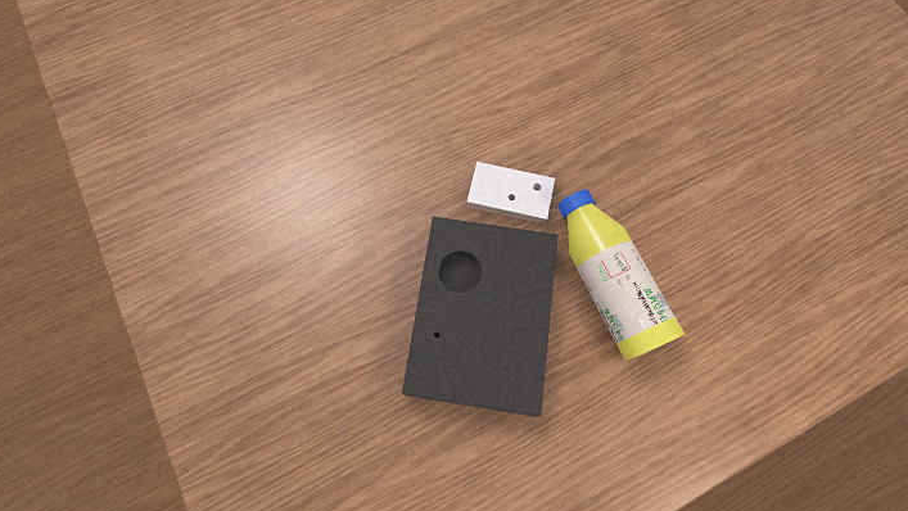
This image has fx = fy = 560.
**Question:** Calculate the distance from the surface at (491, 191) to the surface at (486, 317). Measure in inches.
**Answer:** Around 4.7 inches.

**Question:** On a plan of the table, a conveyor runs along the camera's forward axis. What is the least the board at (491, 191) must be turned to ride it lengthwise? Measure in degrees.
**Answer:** Around 79 degrees.

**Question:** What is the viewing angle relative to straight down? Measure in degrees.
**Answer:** Around 17 degrees.

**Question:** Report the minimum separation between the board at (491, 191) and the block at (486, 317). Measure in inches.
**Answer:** Around 0.7 inches.

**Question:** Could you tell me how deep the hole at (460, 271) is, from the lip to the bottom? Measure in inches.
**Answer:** Around 0.5 inches.

